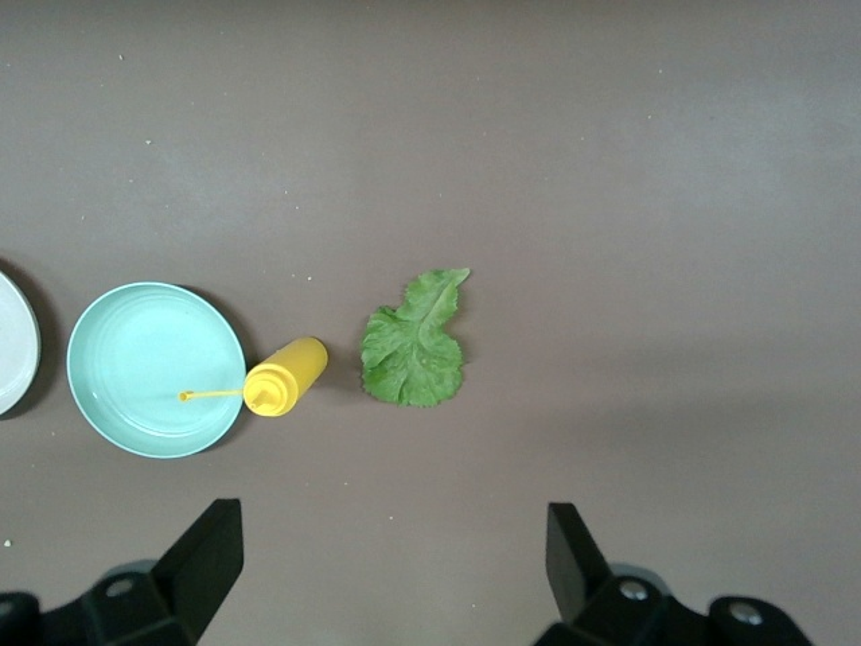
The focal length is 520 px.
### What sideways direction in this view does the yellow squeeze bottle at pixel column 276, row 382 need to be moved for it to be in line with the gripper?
right

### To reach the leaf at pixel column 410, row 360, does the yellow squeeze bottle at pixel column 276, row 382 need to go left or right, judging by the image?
right

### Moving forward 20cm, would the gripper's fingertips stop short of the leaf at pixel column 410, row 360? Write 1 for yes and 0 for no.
1

